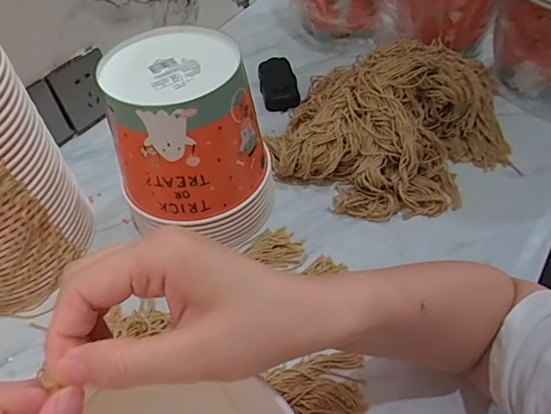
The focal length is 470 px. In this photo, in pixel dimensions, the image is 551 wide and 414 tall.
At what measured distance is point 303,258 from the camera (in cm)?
50.7

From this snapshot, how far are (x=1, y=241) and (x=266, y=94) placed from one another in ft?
1.301

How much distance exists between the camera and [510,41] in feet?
2.019

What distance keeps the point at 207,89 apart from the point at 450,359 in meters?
0.290

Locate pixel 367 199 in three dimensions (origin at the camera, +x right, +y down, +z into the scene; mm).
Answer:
(105, -8, 537)

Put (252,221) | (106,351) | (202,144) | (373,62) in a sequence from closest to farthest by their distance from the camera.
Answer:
(106,351)
(202,144)
(252,221)
(373,62)

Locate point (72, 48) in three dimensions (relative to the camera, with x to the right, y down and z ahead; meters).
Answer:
(-0.264, -0.205, 0.616)

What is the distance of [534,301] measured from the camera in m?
0.335

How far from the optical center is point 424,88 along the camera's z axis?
565 millimetres

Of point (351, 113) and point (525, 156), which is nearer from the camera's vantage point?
point (351, 113)

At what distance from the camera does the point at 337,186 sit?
57.2 centimetres

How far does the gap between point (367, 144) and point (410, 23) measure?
0.240 m

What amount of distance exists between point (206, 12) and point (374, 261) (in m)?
0.531

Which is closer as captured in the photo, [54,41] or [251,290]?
[251,290]

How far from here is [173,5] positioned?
2.400ft

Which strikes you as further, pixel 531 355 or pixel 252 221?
pixel 252 221

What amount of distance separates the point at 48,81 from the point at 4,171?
24.4 cm

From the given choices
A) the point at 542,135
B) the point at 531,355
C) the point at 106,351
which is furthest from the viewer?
the point at 542,135

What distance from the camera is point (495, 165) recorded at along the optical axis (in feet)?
1.883

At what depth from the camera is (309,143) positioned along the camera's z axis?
21.86 inches

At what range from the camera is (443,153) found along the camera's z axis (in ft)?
1.826

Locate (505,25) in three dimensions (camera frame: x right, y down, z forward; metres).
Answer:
(0.293, -0.231, 0.604)

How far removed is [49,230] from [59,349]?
29.4cm
